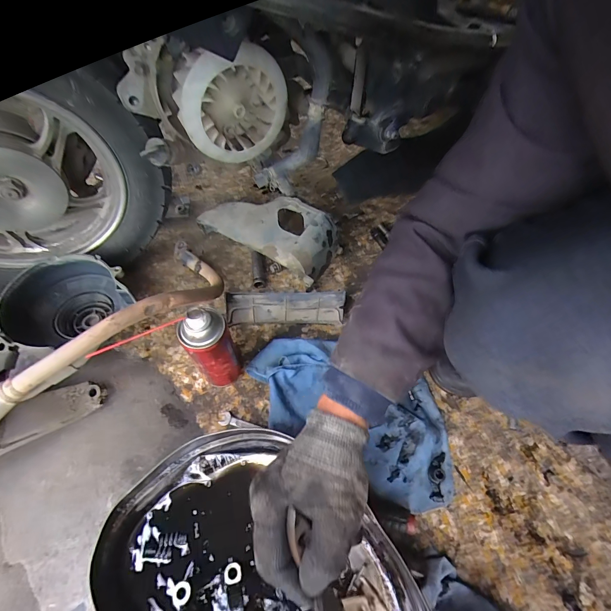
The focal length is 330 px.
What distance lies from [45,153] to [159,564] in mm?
528

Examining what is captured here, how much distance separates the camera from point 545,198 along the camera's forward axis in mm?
219

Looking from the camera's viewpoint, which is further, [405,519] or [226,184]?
[226,184]

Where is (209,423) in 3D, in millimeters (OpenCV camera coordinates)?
(-141, 173, 480)

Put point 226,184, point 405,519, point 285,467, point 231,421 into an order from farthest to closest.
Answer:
point 226,184 > point 231,421 > point 405,519 > point 285,467

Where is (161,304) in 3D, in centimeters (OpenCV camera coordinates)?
(-19.0, -0.1, 43.1)

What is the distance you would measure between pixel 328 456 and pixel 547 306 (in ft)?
0.543

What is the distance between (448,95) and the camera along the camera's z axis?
1.701 feet

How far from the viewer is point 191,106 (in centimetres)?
34.9

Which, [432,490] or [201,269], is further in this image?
[201,269]

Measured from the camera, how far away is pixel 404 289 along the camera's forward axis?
278 millimetres

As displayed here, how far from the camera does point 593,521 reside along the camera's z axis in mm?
427

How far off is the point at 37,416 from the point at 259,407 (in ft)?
0.983

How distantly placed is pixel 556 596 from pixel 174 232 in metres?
0.814

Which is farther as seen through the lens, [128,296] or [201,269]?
[201,269]

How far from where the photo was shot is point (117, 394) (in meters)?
0.502

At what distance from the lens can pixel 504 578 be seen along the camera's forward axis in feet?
1.286

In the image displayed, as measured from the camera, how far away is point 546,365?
162 mm

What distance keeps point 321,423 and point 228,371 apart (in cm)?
25.0

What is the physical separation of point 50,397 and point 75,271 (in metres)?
0.204

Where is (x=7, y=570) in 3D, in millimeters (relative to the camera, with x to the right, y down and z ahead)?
(-366, 325, 402)

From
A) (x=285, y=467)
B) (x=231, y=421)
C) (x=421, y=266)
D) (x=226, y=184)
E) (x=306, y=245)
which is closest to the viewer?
(x=285, y=467)

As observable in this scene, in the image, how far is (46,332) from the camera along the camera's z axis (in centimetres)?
50.8
